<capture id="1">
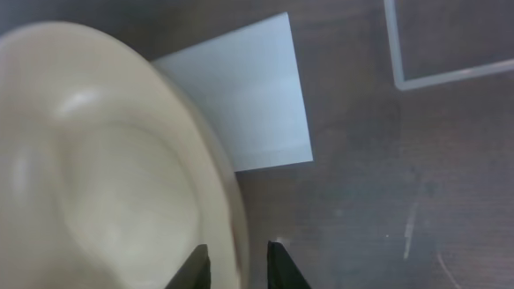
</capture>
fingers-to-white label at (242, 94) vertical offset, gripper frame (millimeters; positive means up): +37
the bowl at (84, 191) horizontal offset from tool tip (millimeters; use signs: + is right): -104
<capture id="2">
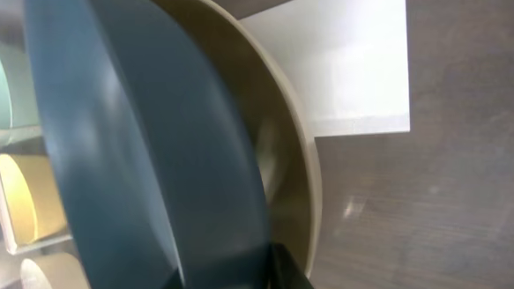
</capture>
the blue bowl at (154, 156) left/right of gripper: left
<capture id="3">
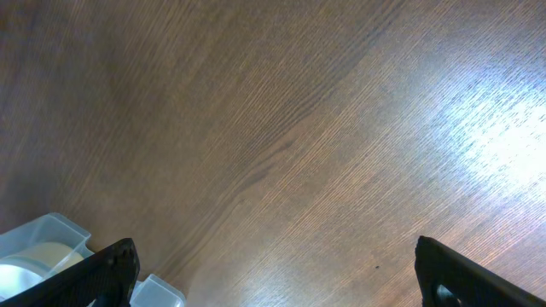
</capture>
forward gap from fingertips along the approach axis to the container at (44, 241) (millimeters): 221
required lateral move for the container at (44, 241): left
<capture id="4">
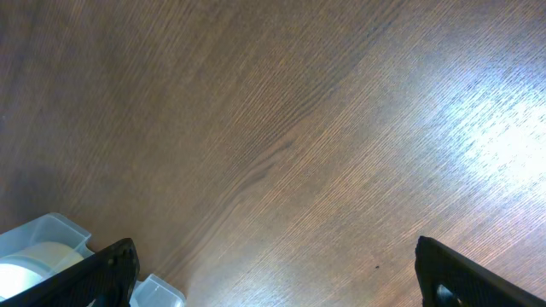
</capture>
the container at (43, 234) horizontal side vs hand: left
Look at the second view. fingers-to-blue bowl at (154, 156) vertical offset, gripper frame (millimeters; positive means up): +43
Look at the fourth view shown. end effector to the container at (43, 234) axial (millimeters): 227
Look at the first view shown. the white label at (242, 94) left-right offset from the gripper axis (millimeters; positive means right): +6
